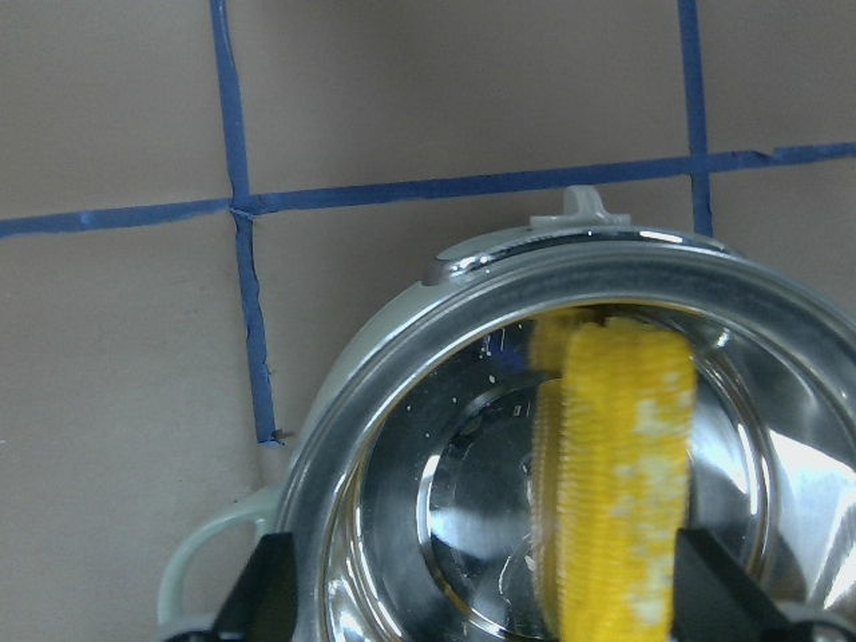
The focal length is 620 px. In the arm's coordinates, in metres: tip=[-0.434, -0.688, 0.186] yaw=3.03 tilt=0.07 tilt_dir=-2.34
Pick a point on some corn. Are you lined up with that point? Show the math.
Corn: pixel (610, 455)
Going straight down, the gripper lands at: (447, 435)
Gap right in the image ≈ 0.057 m
Gap up in the image ≈ 0.005 m, after correcting for the viewing angle (in raw pixels, the point is below the landing spot)
Image right, in the arm's axes = (cos(yaw), sin(yaw)) = (cos(3.03), sin(3.03)) = (-0.994, 0.111)
Image up, in the arm's axes = (-sin(yaw), cos(yaw)) = (-0.111, -0.994)
Move = gap right · image right + gap up · image up = 0.057 · (-0.994, 0.111) + 0.005 · (-0.111, -0.994) = (-0.057, 0.001) m
Target = tip + move = (-0.434, -0.688) + (-0.057, 0.001) = (-0.491, -0.687) m
Length of the move = √((-0.057)² + 0.001²) = 0.057 m
Lined up (within 0.02 m)? 0.057 ≥ 0.02, so no
